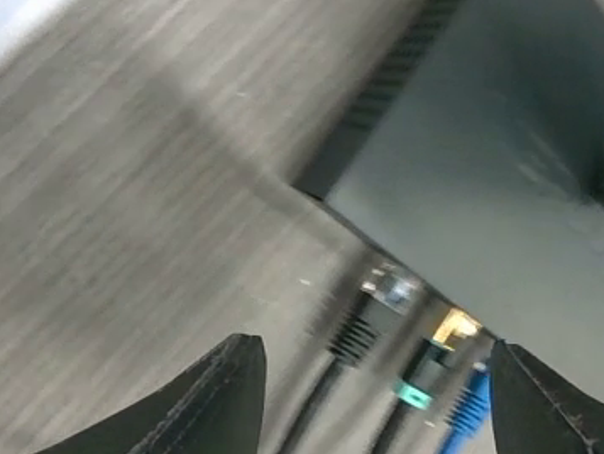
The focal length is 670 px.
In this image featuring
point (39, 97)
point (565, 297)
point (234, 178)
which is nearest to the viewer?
point (39, 97)

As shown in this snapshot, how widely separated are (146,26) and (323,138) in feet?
0.184

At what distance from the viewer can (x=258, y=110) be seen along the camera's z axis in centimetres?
19.1

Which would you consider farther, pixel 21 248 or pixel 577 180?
pixel 577 180

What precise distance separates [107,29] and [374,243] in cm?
8.6

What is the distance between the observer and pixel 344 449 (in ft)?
0.745

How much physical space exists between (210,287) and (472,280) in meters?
0.079

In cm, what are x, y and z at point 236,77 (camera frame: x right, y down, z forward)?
(-1.7, -4.0, 18.6)

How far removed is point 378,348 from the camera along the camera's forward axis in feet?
0.730

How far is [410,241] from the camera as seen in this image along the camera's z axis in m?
0.188

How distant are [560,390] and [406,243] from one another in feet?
0.291

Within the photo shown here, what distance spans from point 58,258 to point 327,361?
87mm

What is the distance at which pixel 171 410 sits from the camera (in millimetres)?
100

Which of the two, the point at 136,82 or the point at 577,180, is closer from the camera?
the point at 136,82

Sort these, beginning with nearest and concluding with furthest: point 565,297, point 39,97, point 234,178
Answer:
point 39,97 → point 234,178 → point 565,297

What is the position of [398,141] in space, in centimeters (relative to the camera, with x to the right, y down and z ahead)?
(2.6, -2.3, 18.0)

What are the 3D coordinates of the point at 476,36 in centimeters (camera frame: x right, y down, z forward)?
(4.8, -5.2, 18.1)

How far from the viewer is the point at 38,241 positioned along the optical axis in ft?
0.583

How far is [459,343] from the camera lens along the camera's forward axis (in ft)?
0.693

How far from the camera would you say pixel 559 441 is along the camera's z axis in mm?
84

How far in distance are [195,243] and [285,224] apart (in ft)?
0.088

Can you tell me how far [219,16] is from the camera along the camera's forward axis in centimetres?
18.1

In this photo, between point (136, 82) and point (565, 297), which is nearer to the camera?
point (136, 82)
